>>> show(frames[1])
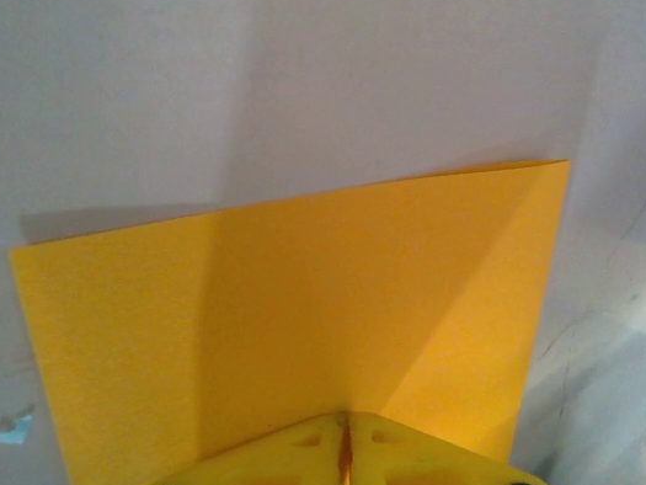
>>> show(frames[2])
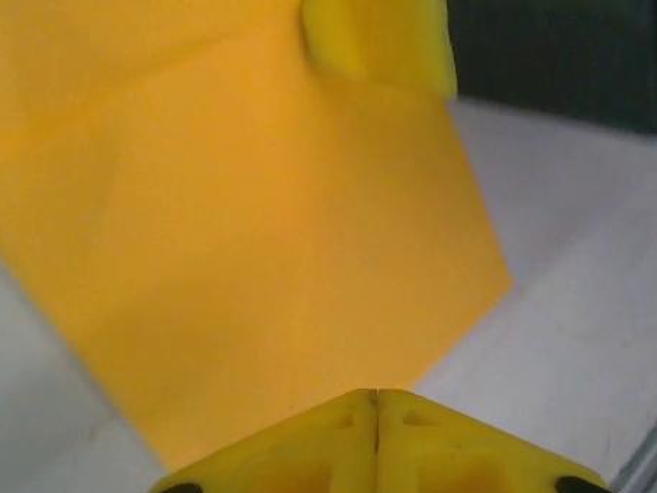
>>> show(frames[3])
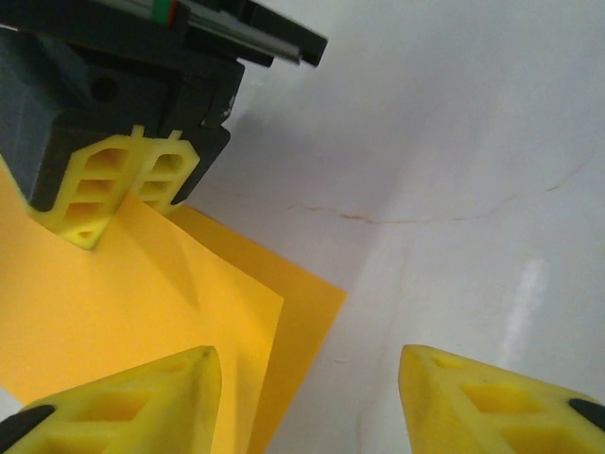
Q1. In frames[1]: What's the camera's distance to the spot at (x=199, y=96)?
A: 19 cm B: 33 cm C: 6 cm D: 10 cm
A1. C

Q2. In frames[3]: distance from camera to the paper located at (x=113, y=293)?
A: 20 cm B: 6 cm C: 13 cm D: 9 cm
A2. C

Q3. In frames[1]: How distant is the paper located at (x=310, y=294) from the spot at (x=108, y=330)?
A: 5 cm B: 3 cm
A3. B

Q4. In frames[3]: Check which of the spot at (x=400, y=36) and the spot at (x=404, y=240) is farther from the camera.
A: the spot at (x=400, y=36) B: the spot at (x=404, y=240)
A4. A

